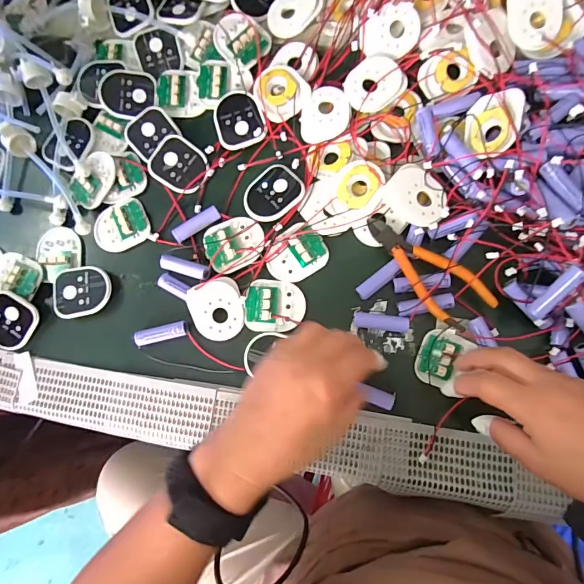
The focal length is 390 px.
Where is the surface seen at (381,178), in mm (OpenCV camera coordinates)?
(82, -104, 361)

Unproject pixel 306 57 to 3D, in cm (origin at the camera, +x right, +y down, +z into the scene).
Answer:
(1.5, -23.9, 40.3)

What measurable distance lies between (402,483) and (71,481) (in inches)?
23.81

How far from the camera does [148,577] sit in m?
0.24

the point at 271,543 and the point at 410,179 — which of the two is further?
the point at 271,543

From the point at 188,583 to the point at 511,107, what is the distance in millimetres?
448

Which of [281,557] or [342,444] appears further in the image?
[281,557]

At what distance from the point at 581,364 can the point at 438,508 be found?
18.0cm

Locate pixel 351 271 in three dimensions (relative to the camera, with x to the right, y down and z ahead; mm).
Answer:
(58, -20, 380)

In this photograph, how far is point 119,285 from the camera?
0.41m

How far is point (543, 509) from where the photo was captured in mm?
320

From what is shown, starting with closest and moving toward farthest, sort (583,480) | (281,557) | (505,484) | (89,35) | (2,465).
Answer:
(583,480)
(505,484)
(281,557)
(89,35)
(2,465)

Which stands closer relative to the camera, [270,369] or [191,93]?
[270,369]

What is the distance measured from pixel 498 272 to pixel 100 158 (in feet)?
1.34

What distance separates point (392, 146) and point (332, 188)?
0.07m

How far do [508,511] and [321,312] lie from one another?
23.7cm

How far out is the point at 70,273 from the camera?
1.311 feet

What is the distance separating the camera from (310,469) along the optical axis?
1.152 feet

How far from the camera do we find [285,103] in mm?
392

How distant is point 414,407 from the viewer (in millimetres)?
523

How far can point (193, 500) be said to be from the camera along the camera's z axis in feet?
0.80

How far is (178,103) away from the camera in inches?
16.46

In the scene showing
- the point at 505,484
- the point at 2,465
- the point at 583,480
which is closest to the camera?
the point at 583,480
